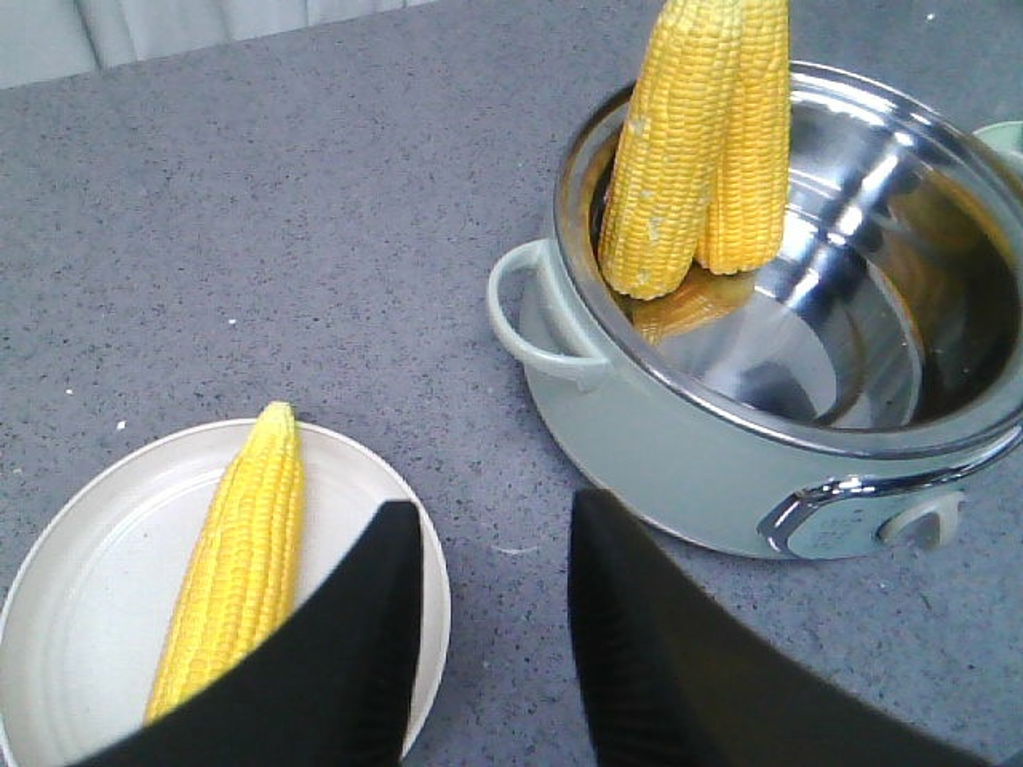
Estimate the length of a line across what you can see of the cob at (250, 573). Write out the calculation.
Real size ≈ 4.5 cm
Opposite edges: (192, 554), (293, 588)
Size in the image = √((293 - 192)² + (588 - 554)²) = 107 px
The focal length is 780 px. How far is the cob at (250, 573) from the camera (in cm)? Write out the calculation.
Depth = focal length × real size / size in the image = 780 × 4.5 / 107 = 32.8 cm
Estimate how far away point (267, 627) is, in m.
0.328
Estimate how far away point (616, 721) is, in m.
0.090
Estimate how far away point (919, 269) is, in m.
0.423
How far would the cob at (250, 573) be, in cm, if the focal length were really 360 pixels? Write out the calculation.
Depth = focal length × real size / size in the image = 360 × 4.5 / 107 = 15.1 cm
